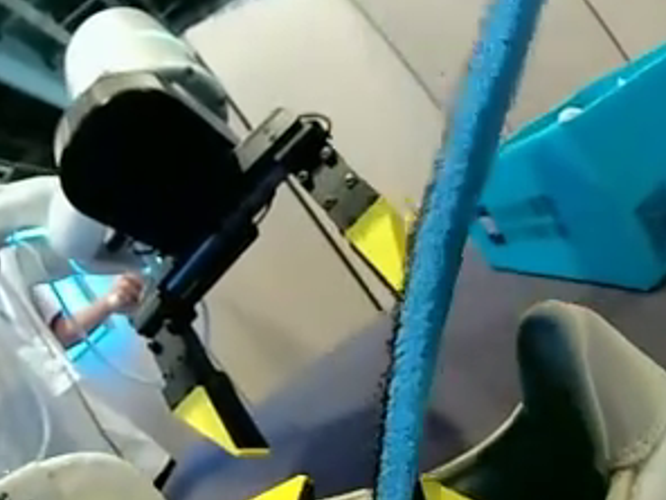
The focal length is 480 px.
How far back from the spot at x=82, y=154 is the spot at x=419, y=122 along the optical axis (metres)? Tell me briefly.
From the camera, the spot at x=419, y=122 is more distant than the spot at x=82, y=154 by 1.64m.
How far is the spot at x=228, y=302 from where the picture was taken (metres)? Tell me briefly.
From the viewpoint of this photo, the spot at x=228, y=302 is 1.85m away.
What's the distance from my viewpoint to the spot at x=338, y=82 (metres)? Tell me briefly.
Looking through the camera, the spot at x=338, y=82 is about 1.74m away.
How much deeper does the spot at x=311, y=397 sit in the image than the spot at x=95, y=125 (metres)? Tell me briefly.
The range offset of the spot at x=311, y=397 beyond the spot at x=95, y=125 is 0.49m.
